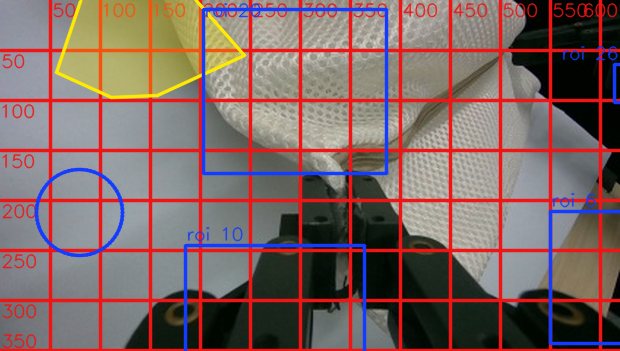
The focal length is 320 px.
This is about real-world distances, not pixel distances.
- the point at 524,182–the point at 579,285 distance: 87 mm
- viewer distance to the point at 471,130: 198 mm
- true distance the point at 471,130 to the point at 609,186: 250 mm
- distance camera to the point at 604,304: 229 mm
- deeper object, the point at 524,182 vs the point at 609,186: The point at 609,186
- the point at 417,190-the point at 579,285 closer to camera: The point at 417,190
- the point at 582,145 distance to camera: 365 mm
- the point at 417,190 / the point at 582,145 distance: 336 mm
